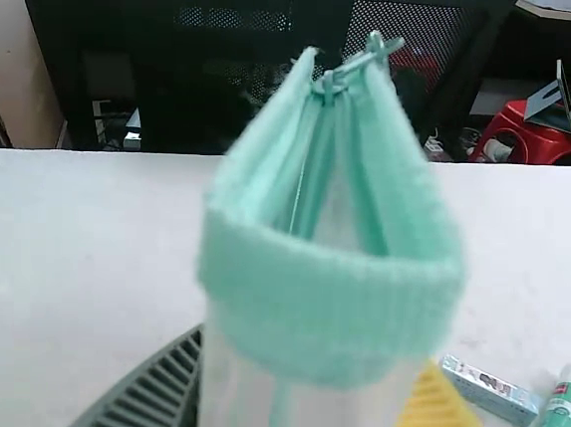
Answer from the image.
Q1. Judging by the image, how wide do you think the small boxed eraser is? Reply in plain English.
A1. 0.020 meters, roughly.

